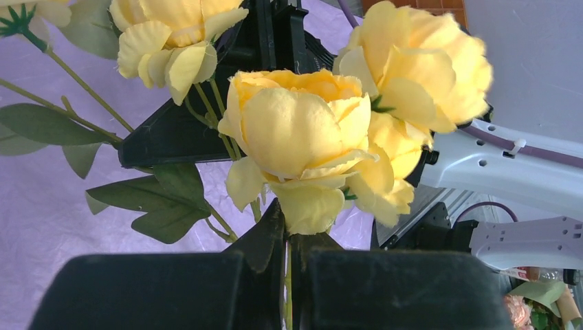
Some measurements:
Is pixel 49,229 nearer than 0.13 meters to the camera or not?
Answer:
No.
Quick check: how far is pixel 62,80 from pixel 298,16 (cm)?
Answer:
27.3
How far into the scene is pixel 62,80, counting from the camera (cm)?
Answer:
30.3
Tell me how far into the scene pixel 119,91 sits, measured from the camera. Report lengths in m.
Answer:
0.329
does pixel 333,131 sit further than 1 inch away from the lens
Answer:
Yes.
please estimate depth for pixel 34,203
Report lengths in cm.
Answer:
28.2
